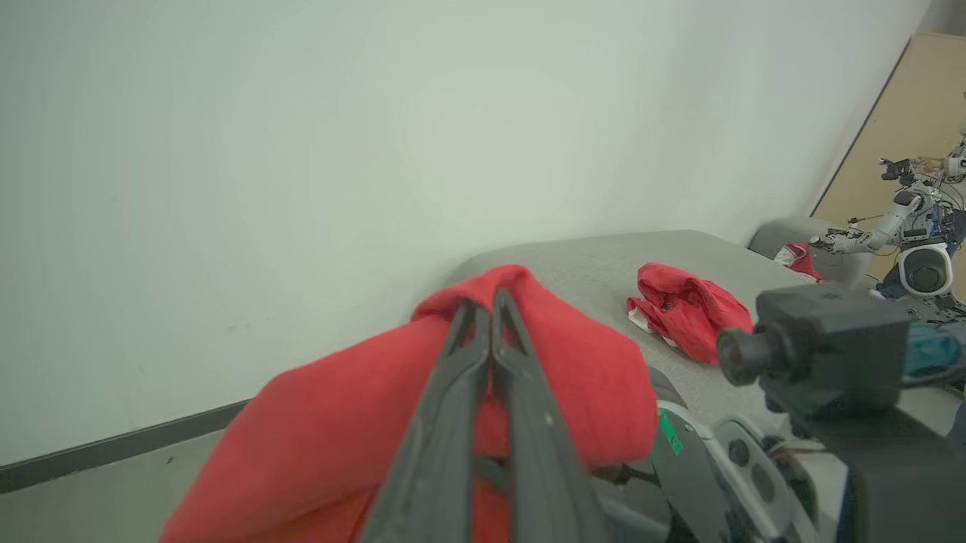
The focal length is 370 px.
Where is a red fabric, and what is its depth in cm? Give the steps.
Pixel: (689, 308)
Opposite edges: (667, 337), (708, 281)
Size in the image = sqrt((708 - 667)^2 + (337 - 281)^2) = 69 px
Actual size: about 9.4 cm
Distance from the camera = focal length * actual size / size in the image = 370 * 9.4 / 69 = 50.4 cm
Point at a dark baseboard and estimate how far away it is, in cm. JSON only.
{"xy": [109, 446], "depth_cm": 51.3}
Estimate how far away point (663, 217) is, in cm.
125.1
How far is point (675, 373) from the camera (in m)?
0.487
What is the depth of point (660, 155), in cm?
101.4
